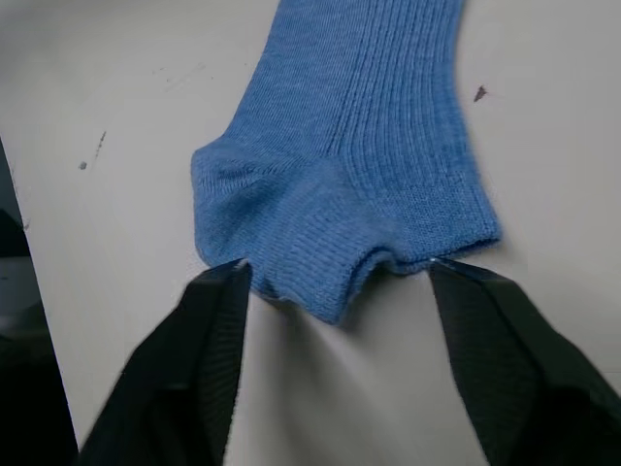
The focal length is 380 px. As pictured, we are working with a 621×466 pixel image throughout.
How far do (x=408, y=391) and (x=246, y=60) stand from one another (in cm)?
14.4

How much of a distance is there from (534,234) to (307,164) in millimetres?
73

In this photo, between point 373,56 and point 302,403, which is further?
point 373,56

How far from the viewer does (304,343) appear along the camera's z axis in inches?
4.05

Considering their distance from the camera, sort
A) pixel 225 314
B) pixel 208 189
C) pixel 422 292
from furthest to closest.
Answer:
pixel 208 189 > pixel 422 292 > pixel 225 314

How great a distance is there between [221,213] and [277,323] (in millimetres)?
42

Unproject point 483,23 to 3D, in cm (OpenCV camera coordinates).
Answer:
(6.6, -7.8, 14.0)

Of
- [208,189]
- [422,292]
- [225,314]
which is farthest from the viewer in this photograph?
[208,189]

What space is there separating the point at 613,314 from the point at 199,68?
0.564 ft

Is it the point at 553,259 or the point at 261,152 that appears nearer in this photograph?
the point at 553,259

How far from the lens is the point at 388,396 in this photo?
0.093m

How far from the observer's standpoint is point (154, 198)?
0.456ft

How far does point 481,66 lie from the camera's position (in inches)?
5.21

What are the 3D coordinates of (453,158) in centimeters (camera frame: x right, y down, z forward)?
(4.2, -2.1, 11.0)

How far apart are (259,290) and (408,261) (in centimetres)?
4.3

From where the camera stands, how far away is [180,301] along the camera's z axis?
75mm

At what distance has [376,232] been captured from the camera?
4.18 inches

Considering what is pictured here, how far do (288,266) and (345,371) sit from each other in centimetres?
3.2

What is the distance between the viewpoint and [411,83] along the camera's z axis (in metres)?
0.128

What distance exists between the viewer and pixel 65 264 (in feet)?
0.458

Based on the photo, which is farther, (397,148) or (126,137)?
(126,137)

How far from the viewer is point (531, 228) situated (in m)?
0.102

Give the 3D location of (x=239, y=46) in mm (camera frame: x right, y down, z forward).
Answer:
(-31, -83, 169)
